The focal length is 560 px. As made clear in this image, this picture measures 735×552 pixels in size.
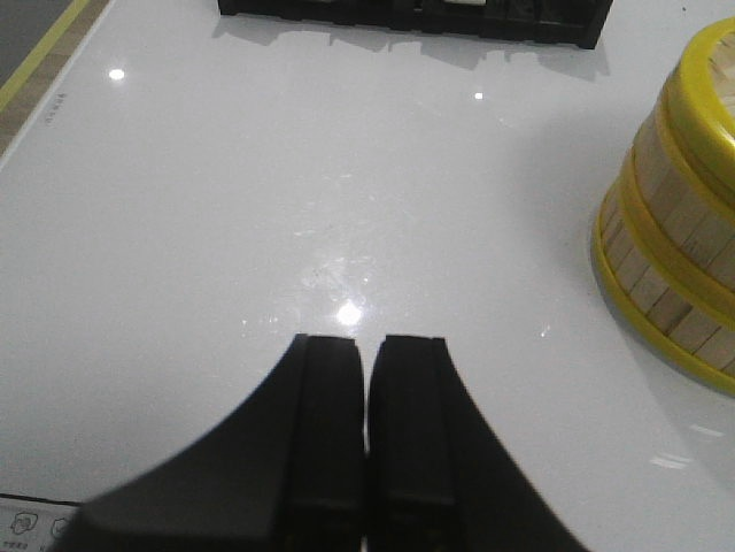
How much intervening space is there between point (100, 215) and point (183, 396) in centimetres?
17.3

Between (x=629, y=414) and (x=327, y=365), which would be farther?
(x=629, y=414)

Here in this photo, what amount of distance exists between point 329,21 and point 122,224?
32.7 cm

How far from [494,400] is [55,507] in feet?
0.85

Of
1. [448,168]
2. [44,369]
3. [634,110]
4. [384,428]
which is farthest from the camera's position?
[634,110]

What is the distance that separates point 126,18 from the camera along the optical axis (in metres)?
0.61

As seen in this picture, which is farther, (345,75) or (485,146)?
(345,75)

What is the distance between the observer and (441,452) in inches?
3.14

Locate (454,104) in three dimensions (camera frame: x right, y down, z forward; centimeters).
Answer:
(8.2, -14.0, 54.0)

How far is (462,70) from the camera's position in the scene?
573 mm

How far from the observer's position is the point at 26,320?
0.38 meters

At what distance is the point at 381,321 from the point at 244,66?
32.0cm

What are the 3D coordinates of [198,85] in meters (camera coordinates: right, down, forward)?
(-0.164, -0.158, 0.544)

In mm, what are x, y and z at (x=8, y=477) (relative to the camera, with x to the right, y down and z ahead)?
(-203, 128, 319)

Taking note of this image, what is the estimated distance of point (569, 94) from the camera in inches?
21.81

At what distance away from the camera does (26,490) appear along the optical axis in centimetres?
31.6

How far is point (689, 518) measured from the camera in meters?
0.32

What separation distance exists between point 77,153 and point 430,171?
11.81 inches

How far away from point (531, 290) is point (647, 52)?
1.158 ft

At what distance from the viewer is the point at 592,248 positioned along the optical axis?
0.43m

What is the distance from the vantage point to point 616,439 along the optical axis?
0.35 m

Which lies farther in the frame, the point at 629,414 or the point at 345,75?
the point at 345,75

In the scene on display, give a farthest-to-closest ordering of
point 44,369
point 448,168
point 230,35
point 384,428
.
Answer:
1. point 230,35
2. point 448,168
3. point 44,369
4. point 384,428
